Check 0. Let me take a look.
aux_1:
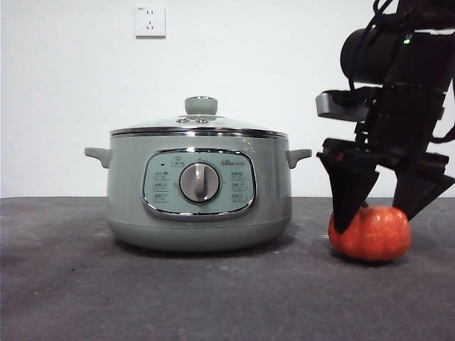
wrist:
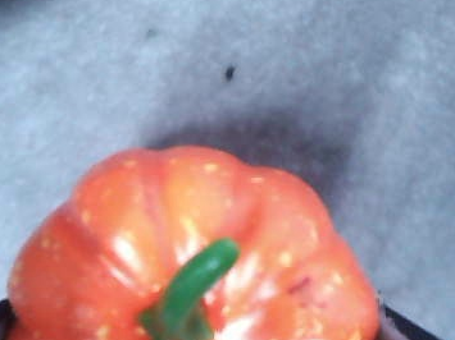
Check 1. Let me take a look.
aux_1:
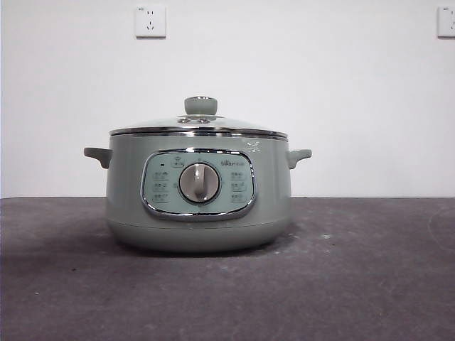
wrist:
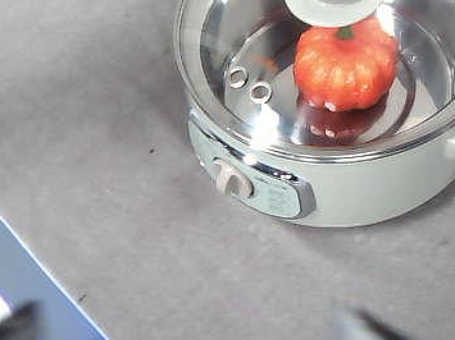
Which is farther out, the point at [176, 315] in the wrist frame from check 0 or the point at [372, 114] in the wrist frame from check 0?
The point at [372, 114] in the wrist frame from check 0.

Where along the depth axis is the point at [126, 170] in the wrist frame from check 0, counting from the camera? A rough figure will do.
0.11m.

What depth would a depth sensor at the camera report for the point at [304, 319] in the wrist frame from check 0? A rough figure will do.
0.10m.

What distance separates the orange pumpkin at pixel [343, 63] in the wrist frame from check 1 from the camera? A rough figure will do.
0.46m.

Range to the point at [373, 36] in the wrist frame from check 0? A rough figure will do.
0.16m.

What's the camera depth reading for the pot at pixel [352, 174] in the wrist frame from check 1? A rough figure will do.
0.40m.

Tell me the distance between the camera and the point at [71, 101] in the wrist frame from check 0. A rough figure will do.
0.16m.

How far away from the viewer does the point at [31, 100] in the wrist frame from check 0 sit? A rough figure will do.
0.16m.

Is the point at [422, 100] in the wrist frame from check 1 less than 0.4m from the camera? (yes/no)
No.

